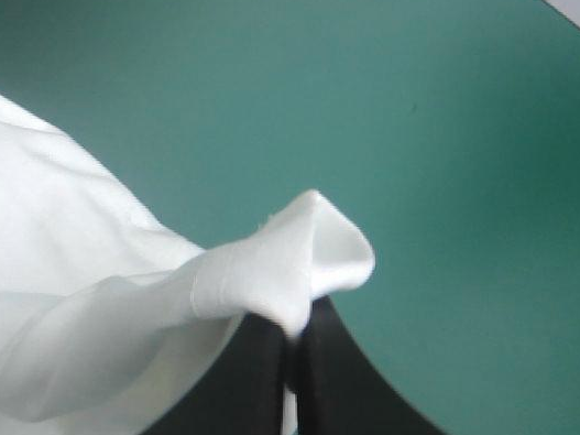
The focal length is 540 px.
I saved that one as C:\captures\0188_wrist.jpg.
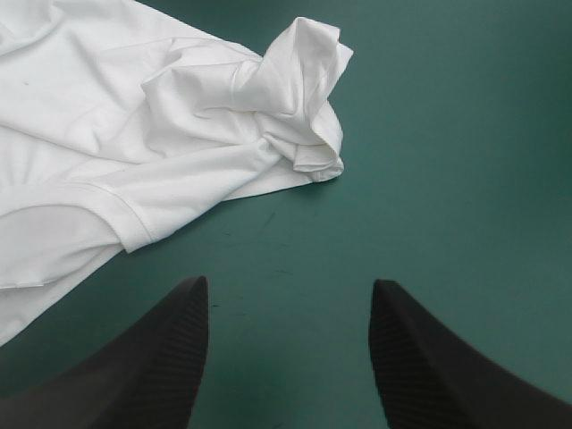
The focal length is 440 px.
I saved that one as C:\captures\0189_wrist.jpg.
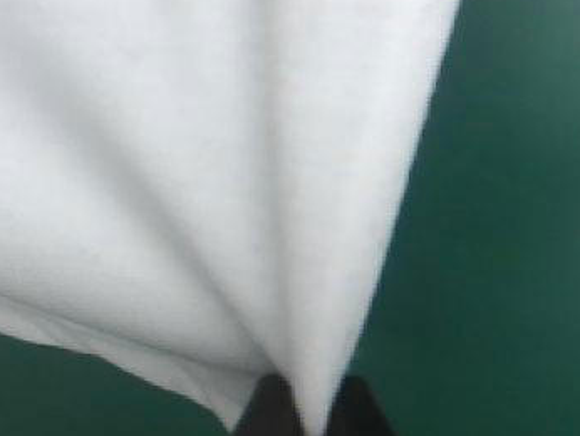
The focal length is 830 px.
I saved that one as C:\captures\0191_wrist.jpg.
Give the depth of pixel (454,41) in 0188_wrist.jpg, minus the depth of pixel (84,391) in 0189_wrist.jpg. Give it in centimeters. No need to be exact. 27 centimetres
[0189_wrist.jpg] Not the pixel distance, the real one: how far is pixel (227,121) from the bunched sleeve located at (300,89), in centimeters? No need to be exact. 7 centimetres
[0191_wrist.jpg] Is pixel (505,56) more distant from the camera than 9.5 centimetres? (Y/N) Y
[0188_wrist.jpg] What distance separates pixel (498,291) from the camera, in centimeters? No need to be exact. 32 centimetres
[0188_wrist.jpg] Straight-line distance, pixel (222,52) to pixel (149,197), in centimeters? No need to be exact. 9 centimetres
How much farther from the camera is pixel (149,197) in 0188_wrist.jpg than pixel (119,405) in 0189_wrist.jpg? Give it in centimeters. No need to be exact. 18 centimetres
